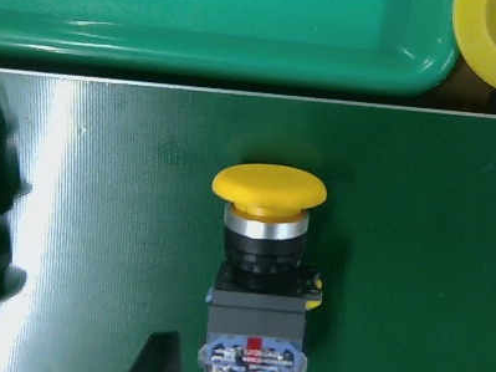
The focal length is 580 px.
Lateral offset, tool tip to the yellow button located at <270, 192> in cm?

left by 2.5

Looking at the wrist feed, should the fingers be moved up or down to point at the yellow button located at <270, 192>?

up

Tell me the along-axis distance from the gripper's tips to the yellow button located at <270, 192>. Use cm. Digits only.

3.9

